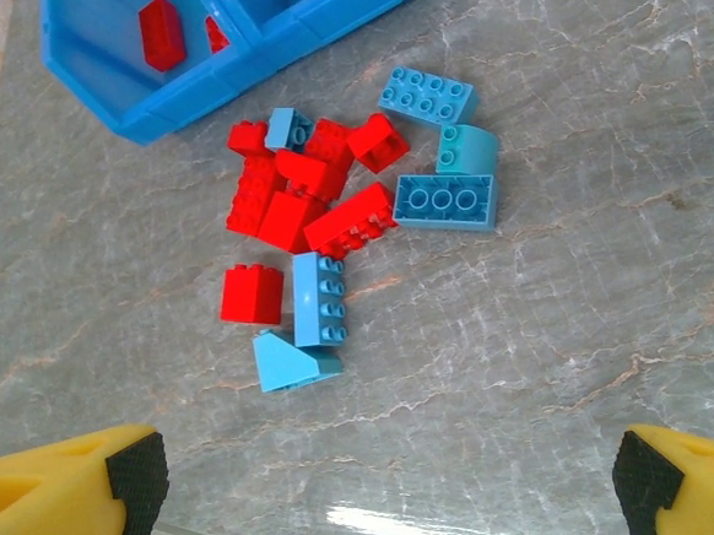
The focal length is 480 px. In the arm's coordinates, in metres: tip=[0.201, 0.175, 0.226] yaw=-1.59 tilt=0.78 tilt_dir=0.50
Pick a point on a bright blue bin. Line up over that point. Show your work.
Bright blue bin: pixel (275, 25)
Spot straight below the gripper: (547, 391)
Error right in the picture ≈ -0.164 m
Error up in the picture ≈ 0.258 m
Picture right, in the arm's axes = (cos(yaw), sin(yaw)) = (cos(-1.59), sin(-1.59)) = (-0.019, -1.000)
Picture up, in the arm's axes = (-sin(yaw), cos(yaw)) = (1.000, -0.019)
Move = error right × picture right + error up × picture up = -0.164 × (-0.019, -1.000) + 0.258 × (1.000, -0.019) = (0.261, 0.159) m
Target = tip + move = (0.201, 0.175) + (0.261, 0.159) = (0.462, 0.334) m
Length of the move = √(0.261² + 0.159²) = 0.306 m
Lined up before moving (within 0.02 m)? 0.306 ≥ 0.02, so no
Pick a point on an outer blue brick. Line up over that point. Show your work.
Outer blue brick: pixel (460, 203)
Spot straight below the gripper: (547, 391)
Error right in the picture ≈ -0.042 m
Error up in the picture ≈ 0.116 m
Picture right, in the arm's axes = (cos(yaw), sin(yaw)) = (cos(-1.59), sin(-1.59)) = (-0.019, -1.000)
Picture up, in the arm's axes = (-sin(yaw), cos(yaw)) = (1.000, -0.019)
Move = error right × picture right + error up × picture up = -0.042 × (-0.019, -1.000) + 0.116 × (1.000, -0.019) = (0.117, 0.040) m
Target = tip + move = (0.201, 0.175) + (0.117, 0.040) = (0.318, 0.215) m
Length of the move = √(0.117² + 0.040²) = 0.124 m
Lined up before moving (within 0.02 m)? 0.124 ≥ 0.02, so no
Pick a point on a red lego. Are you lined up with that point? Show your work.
Red lego: pixel (253, 288)
Spot straight below the gripper: (547, 391)
Error right in the picture ≈ -0.193 m
Error up in the picture ≈ 0.069 m
Picture right, in the arm's axes = (cos(yaw), sin(yaw)) = (cos(-1.59), sin(-1.59)) = (-0.019, -1.000)
Picture up, in the arm's axes = (-sin(yaw), cos(yaw)) = (1.000, -0.019)
Move = error right × picture right + error up × picture up = -0.193 × (-0.019, -1.000) + 0.069 × (1.000, -0.019) = (0.073, 0.192) m
Target = tip + move = (0.201, 0.175) + (0.073, 0.192) = (0.274, 0.367) m
Length of the move = √(0.073² + 0.192²) = 0.205 m
Lined up (within 0.02 m)? 0.205 ≥ 0.02, so no
